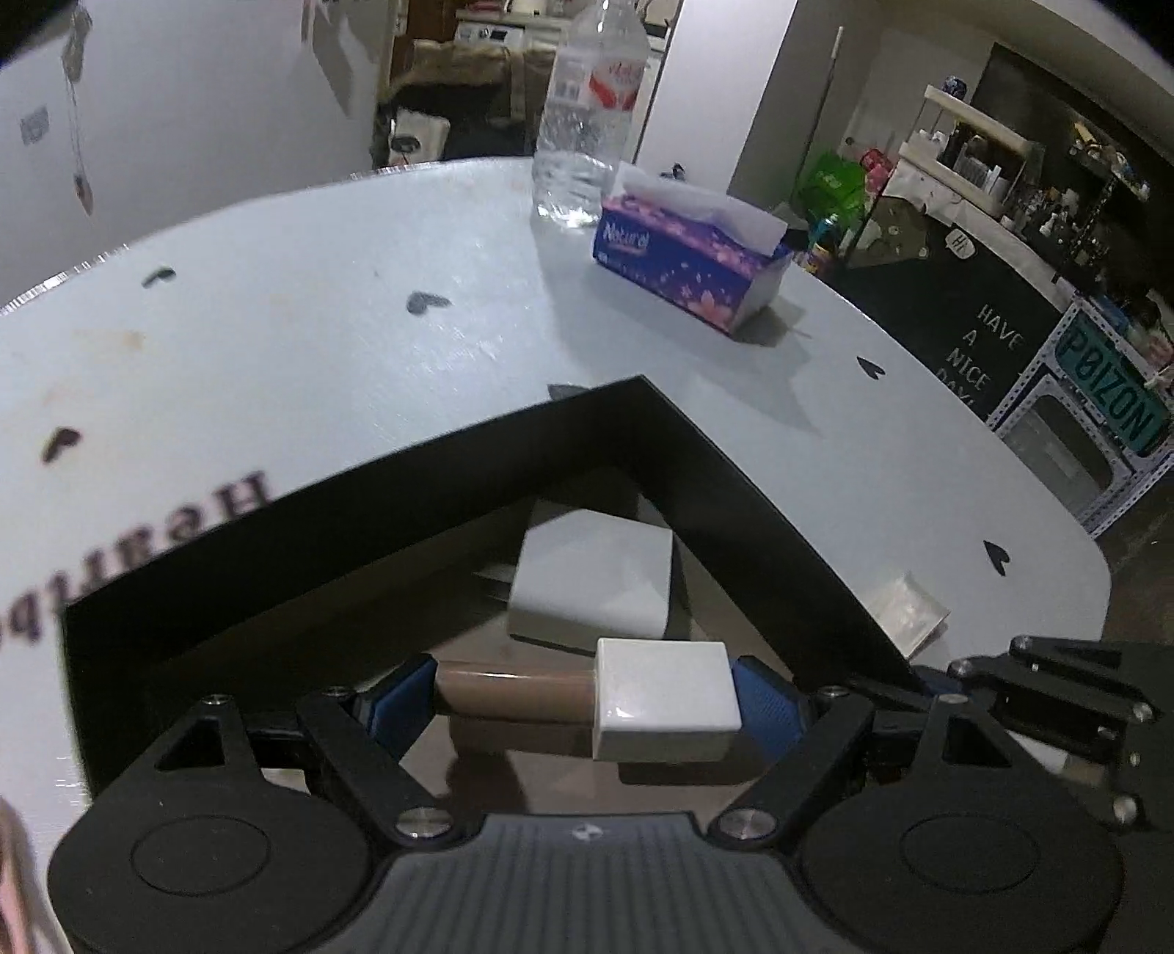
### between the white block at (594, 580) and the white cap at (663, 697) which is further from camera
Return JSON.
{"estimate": "white block"}

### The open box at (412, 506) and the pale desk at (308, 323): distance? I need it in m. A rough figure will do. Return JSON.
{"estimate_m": 0.19}

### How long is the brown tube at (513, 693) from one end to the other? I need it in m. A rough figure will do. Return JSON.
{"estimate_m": 0.04}

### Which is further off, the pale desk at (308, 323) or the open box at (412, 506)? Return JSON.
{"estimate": "pale desk"}

